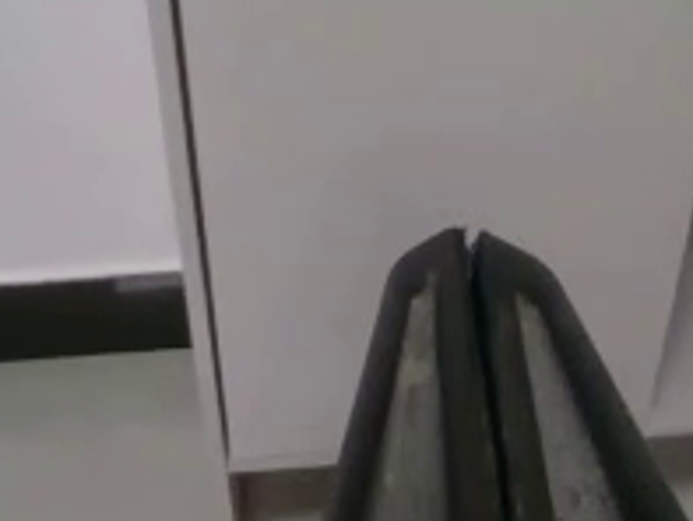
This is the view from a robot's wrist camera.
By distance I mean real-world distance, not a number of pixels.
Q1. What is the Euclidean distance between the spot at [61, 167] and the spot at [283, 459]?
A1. 34.6 centimeters

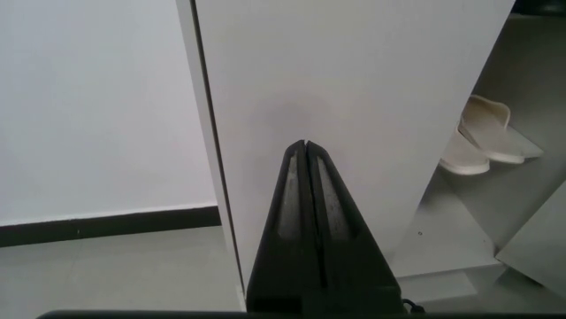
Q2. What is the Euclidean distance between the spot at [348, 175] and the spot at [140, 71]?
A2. 43.4 centimeters

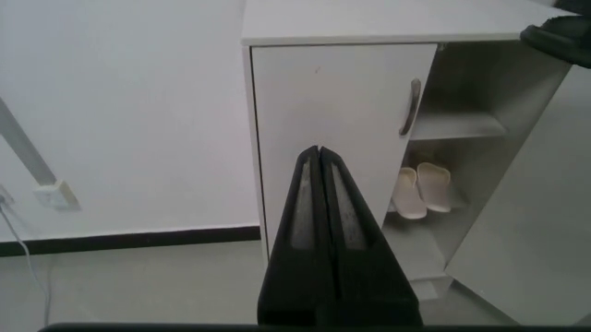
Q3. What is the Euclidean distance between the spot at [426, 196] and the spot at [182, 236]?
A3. 82.1 centimeters

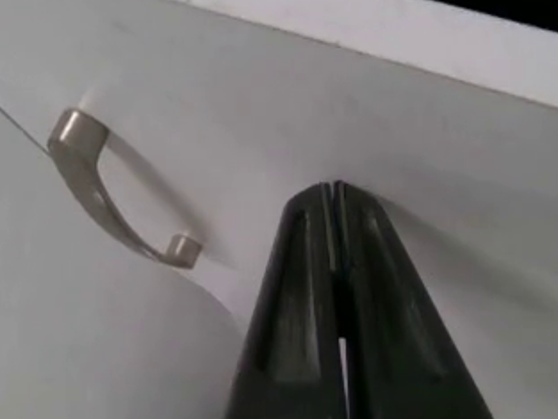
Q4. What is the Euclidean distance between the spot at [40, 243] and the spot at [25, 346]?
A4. 18.8 centimeters

